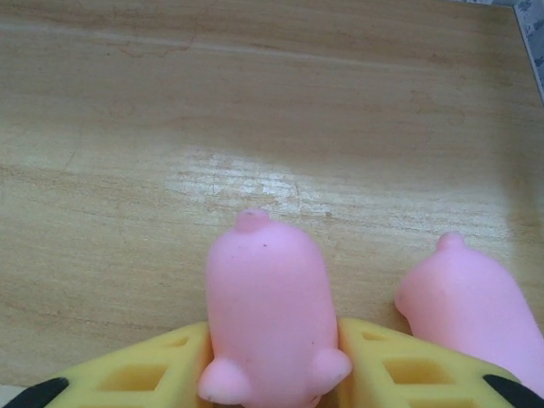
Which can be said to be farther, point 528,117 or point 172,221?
point 528,117

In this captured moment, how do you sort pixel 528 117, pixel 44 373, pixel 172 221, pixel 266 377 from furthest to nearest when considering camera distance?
pixel 528 117
pixel 172 221
pixel 44 373
pixel 266 377

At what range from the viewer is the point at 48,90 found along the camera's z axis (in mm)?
143

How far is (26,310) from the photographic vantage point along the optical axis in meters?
0.105

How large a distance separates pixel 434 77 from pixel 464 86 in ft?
0.041

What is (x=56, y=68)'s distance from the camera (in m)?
0.149

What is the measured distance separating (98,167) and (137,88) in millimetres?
38

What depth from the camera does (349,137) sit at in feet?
0.455

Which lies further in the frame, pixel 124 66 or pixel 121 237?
pixel 124 66

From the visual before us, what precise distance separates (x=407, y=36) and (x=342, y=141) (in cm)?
7.0

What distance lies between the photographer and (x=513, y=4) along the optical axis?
17.8 centimetres

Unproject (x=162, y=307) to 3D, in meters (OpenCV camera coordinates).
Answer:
(-0.032, 0.030, 0.107)

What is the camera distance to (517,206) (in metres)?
0.128

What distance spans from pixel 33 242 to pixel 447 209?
13.5cm

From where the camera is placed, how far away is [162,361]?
0.235ft

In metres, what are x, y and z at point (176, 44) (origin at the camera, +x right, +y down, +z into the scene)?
(-0.041, -0.069, 0.158)

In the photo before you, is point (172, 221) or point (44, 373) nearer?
point (44, 373)

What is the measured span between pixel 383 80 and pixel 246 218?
10.5cm

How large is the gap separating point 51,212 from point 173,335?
6.8 cm

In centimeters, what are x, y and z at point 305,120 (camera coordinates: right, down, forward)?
(1.3, -3.2, 14.1)

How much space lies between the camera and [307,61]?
15.7 cm

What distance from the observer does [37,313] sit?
0.105m

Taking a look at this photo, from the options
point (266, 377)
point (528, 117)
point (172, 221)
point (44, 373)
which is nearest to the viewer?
point (266, 377)
